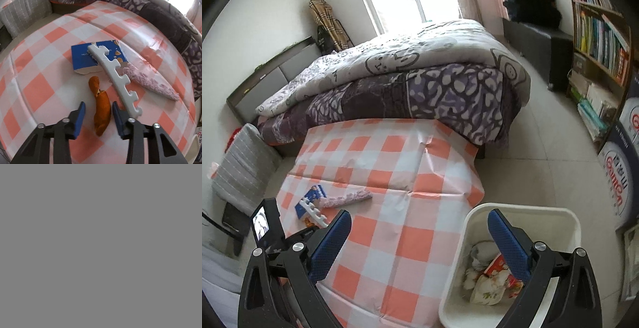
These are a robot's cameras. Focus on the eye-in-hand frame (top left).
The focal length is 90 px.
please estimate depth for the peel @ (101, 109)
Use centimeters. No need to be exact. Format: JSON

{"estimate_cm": 11}

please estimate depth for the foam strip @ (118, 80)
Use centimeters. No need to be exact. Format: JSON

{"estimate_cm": 12}

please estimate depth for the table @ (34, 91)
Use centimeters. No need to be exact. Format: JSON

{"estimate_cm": 12}

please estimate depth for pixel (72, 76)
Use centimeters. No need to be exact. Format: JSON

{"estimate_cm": 14}

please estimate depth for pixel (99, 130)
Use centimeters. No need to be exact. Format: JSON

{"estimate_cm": 10}

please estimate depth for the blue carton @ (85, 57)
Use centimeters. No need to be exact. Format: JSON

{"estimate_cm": 14}

